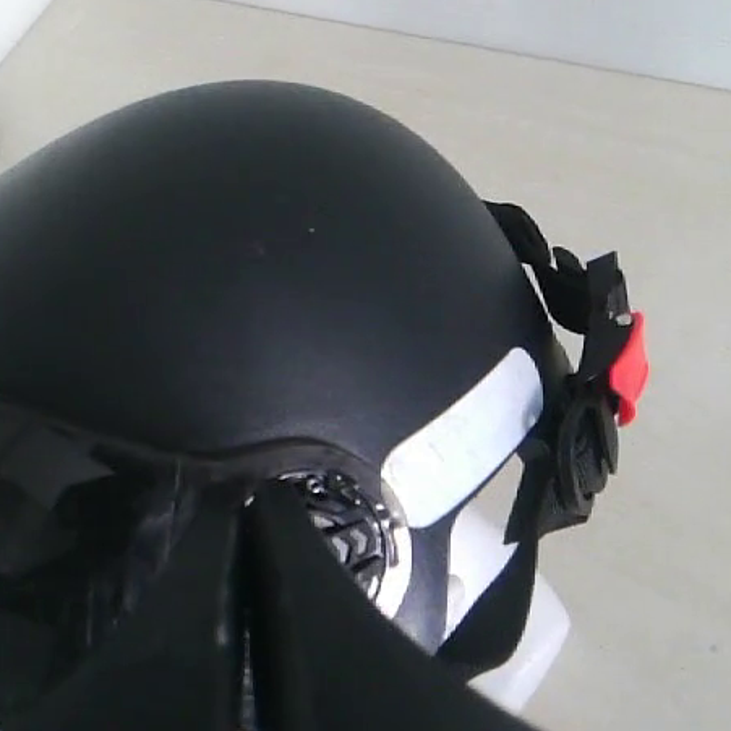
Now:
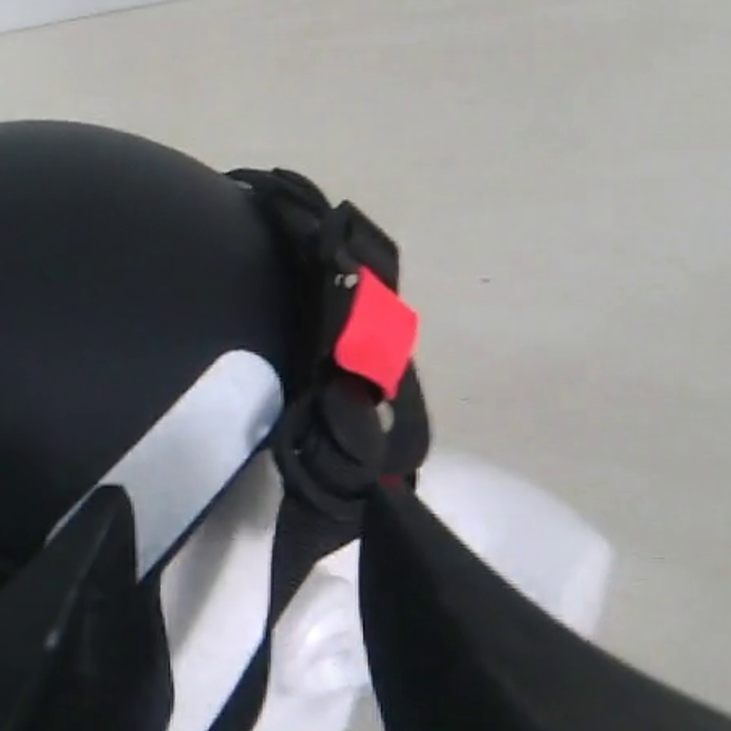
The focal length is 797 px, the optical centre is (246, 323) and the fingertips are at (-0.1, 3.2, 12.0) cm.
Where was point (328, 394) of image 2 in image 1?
[602, 408]
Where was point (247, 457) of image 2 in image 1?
[521, 440]
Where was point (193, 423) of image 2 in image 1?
[493, 398]
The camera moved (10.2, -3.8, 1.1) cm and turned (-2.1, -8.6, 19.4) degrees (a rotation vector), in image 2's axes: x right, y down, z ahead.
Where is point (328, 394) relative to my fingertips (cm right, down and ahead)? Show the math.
Match in image 1: (602, 408)
Lens distortion: small
Without the rotation = (602, 408) rotated by (2.1, 8.6, -19.4) degrees = (759, 230)
Disparity in x = 759 - 328 = 431 px
Pixels from centre = 759 - 246 = 513 px
Depth = (focal length · move right - pixels from centre · move ahead) / disparity = (797 · 10.2 - 513 · 1.1) / 431 = (8129.4 - 564.3) / 431 = 7565.1 / 431 = 17.6 cm
Right of the camera = (x - centre x) · depth / focal length = (328 - 246) · 17.6 / 797 = 1.8 cm
Down from the camera = (y - centre y) · depth / focal length = (394 - 323) · 17.6 / 797 = 1.6 cm
From the fingertips = (right, down, depth) - fingertips = (1.8, 1.6, 17.6) - (-0.1, 3.2, 12.0) = (1.9, -1.6, 5.6) cm
Would the fingertips close on that exact spot? no
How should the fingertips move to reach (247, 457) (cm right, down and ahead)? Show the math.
Match in image 1: (521, 440)
Lens distortion: small
Without the rotation = (521, 440) rotated by (2.1, 8.6, -19.4) degrees = (681, 293)
Disparity in x = 681 - 247 = 434 px
Pixels from centre = 681 - 246 = 435 px
Depth = (focal length · move right - pixels from centre · move ahead) / disparity = (797 · 10.2 - 435 · 1.1) / 434 = (8129.4 - 478.5) / 434 = 7650.9 / 434 = 17.6 cm
Right of the camera = (x - centre x) · depth / focal length = (247 - 246) · 17.6 / 797 = 0.0 cm
Down from the camera = (y - centre y) · depth / focal length = (457 - 323) · 17.6 / 797 = 3.0 cm
From the fingertips = (right, down, depth) - fingertips = (0.0, 3.0, 17.6) - (-0.1, 3.2, 12.0) = (0.1, -0.2, 5.6) cm
Would the fingertips close on that exact spot? no
